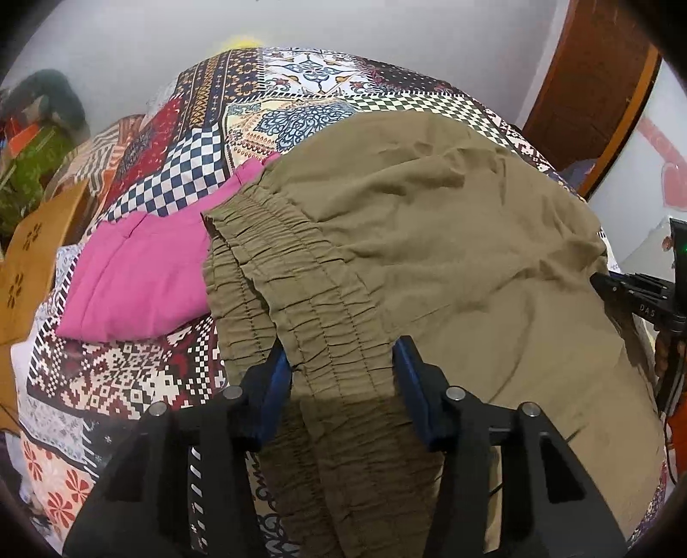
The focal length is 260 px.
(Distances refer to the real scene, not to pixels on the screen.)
Report the point-to-point distance between the spot at (310, 256) and the spot at (505, 196).
187 mm

What distance is the spot at (505, 196) from the camera at?
201 mm

i need the depth for the spot at (250, 110)
303 mm

Tell me how far into the scene the spot at (341, 261) sits, measured from the camera.
133 mm

Please determine whether the spot at (310, 256) is closer to the camera than the spot at (456, 390).
No

For this image, determine the depth of the spot at (539, 321).
142 mm

